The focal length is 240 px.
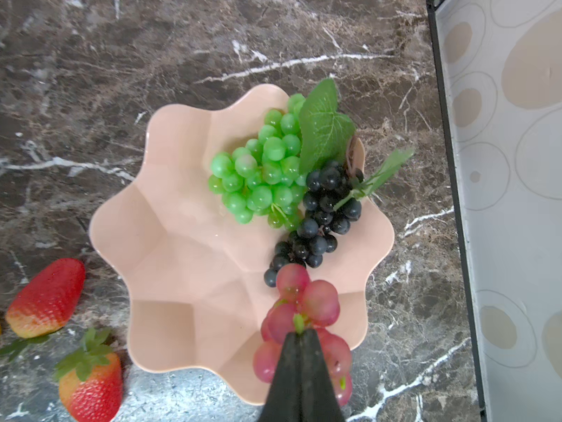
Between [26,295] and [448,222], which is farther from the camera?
[448,222]

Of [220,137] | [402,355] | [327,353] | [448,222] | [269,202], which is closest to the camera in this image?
[327,353]

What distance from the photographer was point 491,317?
13.57 inches

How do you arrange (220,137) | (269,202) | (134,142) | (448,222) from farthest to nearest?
1. (448,222)
2. (134,142)
3. (220,137)
4. (269,202)

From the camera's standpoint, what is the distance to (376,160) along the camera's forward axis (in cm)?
30.9

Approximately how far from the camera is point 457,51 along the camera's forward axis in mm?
379

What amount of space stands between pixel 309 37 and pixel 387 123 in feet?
0.491

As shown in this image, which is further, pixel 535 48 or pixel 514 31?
pixel 514 31

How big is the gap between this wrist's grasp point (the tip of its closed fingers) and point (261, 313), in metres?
0.161

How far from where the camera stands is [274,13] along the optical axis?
0.306 m

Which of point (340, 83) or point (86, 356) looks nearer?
point (86, 356)

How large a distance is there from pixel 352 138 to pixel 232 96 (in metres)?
0.155

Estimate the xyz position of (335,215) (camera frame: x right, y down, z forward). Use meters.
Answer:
(0.054, 0.004, 0.223)

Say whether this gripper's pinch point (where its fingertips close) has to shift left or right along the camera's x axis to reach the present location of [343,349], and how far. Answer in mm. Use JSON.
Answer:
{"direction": "right", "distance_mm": 20}

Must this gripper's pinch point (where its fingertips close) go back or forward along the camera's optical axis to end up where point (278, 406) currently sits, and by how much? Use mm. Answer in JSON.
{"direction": "back", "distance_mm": 34}

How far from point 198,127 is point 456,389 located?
43.2 centimetres

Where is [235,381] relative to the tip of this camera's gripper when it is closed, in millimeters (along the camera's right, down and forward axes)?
(-44, 81, 105)

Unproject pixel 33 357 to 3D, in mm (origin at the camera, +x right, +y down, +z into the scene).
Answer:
(-215, 120, 229)

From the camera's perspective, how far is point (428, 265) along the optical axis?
0.305m

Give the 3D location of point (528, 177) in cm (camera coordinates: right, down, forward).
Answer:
(33.8, -4.3, 29.0)

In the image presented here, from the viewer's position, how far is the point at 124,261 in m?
0.198

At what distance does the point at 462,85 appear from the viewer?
14.78 inches

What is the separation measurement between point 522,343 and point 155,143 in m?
0.511

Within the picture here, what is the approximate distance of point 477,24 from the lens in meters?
0.347

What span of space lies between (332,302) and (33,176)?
0.296m

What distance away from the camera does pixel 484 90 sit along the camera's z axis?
341 mm

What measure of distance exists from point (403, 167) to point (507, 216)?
173 millimetres
